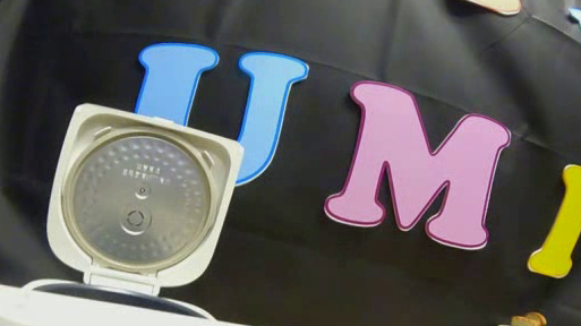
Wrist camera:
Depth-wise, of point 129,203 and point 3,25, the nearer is point 129,203.
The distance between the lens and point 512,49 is 70.8 cm.
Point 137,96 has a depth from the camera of 70.0 cm.
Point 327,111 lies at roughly 69.1 cm from the camera.
